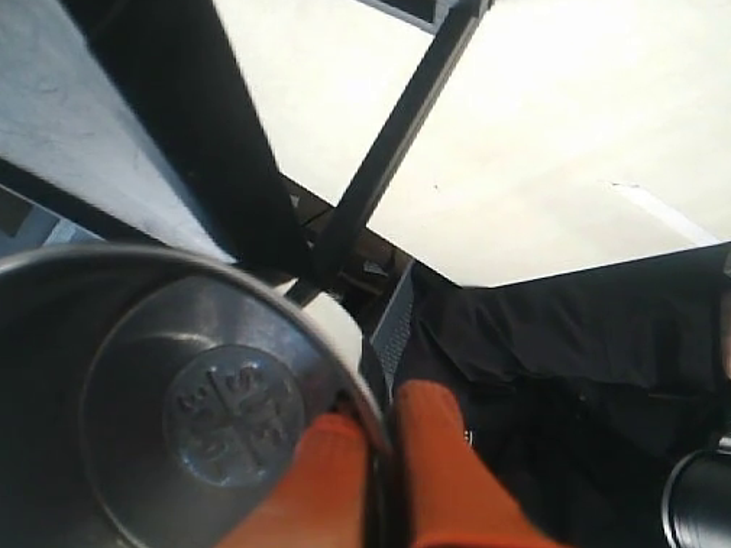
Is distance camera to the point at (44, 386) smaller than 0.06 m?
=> no
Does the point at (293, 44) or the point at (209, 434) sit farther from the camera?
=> The point at (293, 44) sits farther back.
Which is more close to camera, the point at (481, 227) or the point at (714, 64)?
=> Should be the point at (714, 64).
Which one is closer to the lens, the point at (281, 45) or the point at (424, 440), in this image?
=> the point at (424, 440)
